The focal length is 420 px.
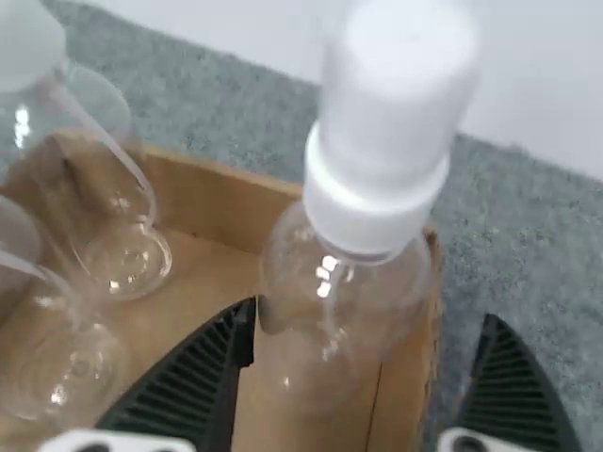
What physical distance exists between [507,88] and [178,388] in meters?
0.285

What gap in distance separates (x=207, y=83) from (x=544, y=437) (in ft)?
1.026

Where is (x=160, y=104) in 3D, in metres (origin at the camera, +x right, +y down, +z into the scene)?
(-0.107, -0.088, 0.305)

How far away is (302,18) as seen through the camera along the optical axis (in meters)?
0.295

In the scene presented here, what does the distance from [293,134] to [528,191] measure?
167 mm

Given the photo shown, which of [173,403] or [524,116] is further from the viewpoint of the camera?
[524,116]

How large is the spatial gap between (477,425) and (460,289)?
17.9 cm

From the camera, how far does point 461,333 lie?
0.238 m

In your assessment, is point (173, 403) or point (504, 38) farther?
point (504, 38)

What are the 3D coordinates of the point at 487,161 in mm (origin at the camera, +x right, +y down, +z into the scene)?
(127, -47, 305)

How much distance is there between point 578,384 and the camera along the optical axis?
224 mm

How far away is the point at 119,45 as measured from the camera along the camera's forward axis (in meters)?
0.334

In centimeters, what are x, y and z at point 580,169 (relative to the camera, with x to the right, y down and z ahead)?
(19.6, -4.2, 30.9)

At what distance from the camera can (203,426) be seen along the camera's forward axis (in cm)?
8.3

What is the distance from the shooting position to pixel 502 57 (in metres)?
0.273

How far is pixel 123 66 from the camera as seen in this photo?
0.324 m

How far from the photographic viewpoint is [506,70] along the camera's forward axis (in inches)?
10.98

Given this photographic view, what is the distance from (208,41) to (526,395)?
13.01 inches

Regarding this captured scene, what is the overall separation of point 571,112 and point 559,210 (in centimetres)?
6.5

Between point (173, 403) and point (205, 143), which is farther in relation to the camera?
point (205, 143)

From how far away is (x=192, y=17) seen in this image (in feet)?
1.064
